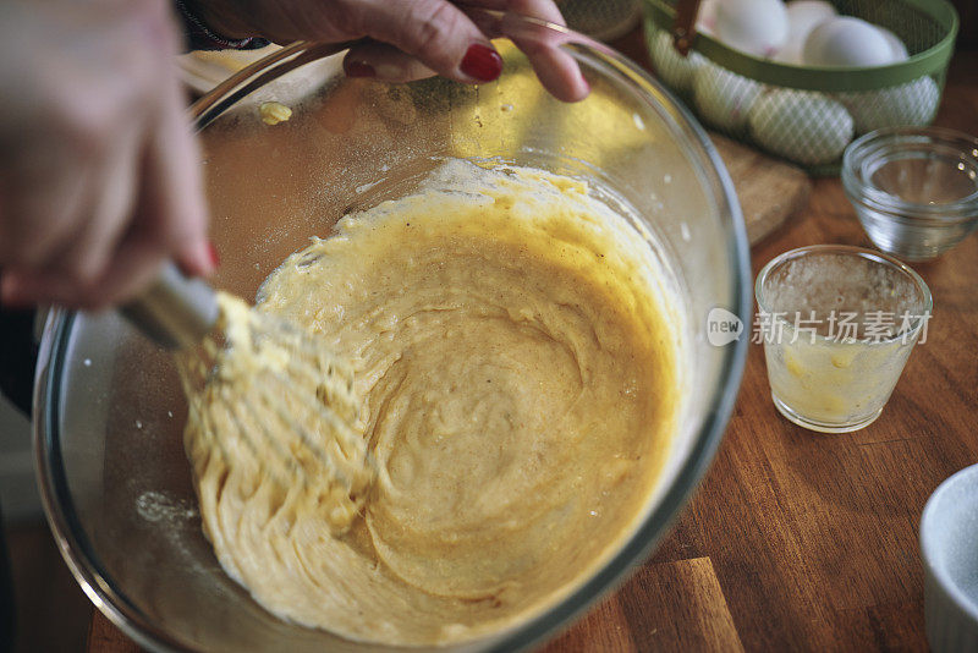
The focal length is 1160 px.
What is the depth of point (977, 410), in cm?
51.1
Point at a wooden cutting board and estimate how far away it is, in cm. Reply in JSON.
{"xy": [763, 186], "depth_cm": 59.8}
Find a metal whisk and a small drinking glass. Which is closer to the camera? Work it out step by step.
Metal whisk: pixel (263, 391), depth ≈ 44.7 cm
Small drinking glass: pixel (838, 333), depth ≈ 54.7 cm
Compare the depths: 44.7 < 54.7
Answer: metal whisk
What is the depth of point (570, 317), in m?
0.522
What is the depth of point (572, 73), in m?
0.474
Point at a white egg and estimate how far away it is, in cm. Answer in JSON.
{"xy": [894, 105], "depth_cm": 60.4}
